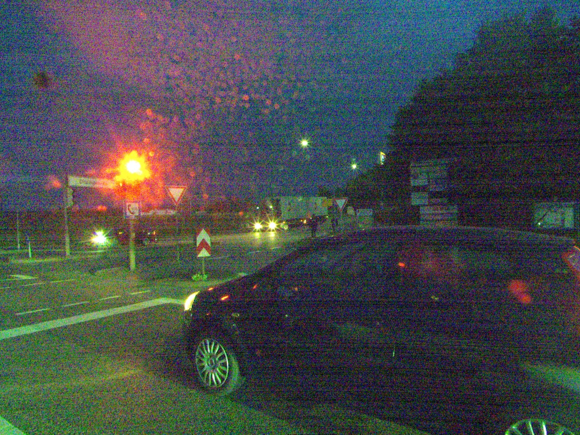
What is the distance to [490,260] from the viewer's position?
2114 millimetres

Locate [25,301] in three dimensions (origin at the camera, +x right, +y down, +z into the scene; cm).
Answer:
(-524, 162, 740)

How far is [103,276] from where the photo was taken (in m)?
11.2

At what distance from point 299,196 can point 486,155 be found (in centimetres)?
2955

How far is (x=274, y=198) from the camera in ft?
145

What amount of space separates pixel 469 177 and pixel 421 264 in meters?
20.0

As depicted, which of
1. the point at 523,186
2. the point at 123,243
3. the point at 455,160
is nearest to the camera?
the point at 523,186

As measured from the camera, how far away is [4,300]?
7575 mm

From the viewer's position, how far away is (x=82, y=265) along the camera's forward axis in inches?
568

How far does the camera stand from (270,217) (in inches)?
1654

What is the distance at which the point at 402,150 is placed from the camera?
86.6 feet

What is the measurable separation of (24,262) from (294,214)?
33165 mm

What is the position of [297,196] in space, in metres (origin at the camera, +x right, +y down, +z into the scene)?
(1.06, -2.71, 47.73)

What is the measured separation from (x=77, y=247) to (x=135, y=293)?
67.1ft

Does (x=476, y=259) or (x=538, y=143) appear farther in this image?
(x=538, y=143)

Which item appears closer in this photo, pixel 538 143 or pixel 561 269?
pixel 561 269

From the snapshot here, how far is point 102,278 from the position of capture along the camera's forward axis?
10765 mm

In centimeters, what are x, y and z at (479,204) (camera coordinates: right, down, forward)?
(1318, -89, 2402)

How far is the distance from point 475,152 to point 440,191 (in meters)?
3.97

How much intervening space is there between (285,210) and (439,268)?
41699mm

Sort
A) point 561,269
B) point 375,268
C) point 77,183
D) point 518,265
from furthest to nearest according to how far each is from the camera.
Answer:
point 77,183, point 375,268, point 518,265, point 561,269

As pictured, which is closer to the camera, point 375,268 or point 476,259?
point 476,259

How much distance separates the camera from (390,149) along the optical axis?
87.7 feet
